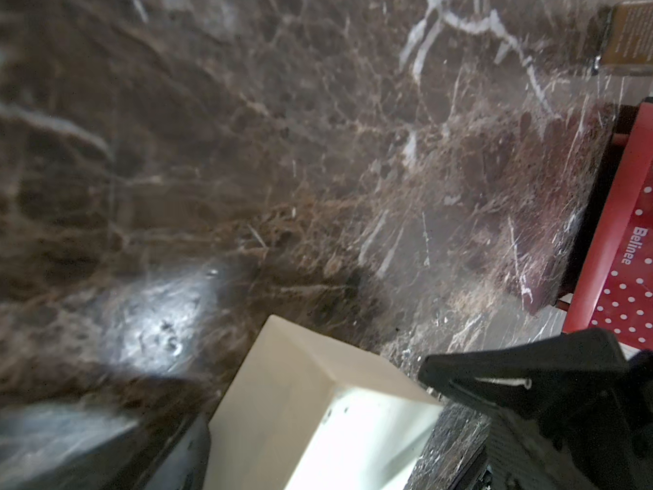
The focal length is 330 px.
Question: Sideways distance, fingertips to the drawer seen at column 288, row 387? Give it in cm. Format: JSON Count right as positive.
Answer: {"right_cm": -1.6}

